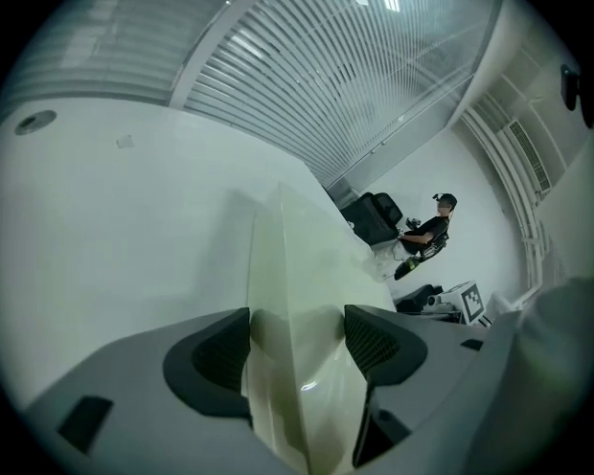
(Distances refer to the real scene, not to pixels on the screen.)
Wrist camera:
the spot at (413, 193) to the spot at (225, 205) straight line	93 inches.
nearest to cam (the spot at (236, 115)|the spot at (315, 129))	The spot at (236, 115).
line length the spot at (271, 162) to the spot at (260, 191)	6 inches.
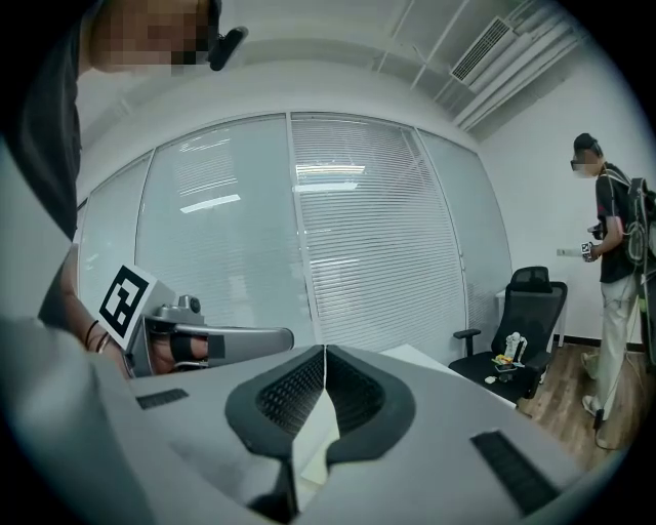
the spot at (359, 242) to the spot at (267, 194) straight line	22 inches.
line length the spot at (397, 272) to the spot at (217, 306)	38 inches.
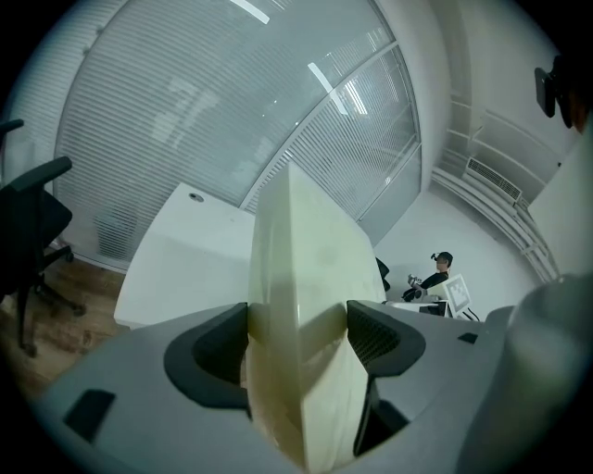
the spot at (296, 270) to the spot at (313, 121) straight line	32 inches.
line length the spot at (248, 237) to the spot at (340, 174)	30 inches.
